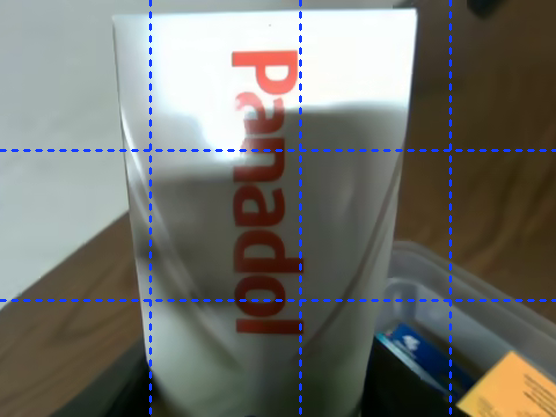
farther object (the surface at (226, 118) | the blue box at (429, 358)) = blue box at (429, 358)
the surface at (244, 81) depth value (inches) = 2.4
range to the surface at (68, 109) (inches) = 14.5
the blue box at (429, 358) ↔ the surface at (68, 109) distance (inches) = 15.4
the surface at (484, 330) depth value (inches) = 10.8
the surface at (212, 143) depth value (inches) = 2.4
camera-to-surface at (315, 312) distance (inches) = 2.6
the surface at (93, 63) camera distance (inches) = 14.2
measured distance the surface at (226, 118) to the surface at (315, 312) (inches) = 1.4
